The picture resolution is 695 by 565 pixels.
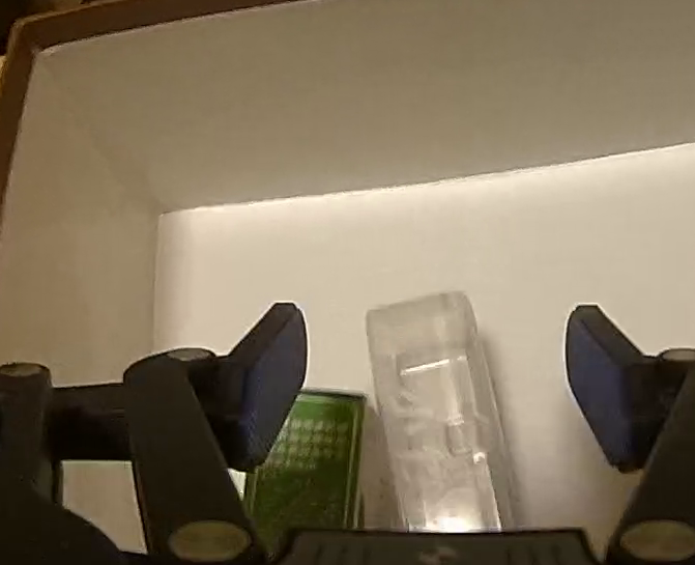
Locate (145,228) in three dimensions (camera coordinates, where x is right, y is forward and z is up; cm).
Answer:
(-7.7, 28.8, 1.9)

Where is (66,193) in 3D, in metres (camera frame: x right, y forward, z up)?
(-0.086, 0.224, 0.024)

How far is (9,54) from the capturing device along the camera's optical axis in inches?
7.75

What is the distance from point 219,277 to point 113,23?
0.11 m

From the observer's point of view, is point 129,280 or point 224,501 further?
point 129,280

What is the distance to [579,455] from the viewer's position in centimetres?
24.4

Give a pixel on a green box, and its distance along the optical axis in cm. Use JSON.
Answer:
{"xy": [312, 459], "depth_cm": 20.1}

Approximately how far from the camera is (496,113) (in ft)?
0.82

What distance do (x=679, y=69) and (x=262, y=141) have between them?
143 mm

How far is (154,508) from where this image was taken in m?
0.07

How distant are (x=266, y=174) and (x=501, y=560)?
228mm

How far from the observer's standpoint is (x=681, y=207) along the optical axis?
268 mm

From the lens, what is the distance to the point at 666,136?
0.27 meters

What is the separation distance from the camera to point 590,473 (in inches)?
9.49

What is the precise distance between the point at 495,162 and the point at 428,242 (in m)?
0.04

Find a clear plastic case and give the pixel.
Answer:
(436, 407)

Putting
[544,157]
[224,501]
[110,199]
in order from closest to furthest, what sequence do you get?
[224,501]
[110,199]
[544,157]

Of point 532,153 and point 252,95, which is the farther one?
point 532,153

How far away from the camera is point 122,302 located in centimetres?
26.1
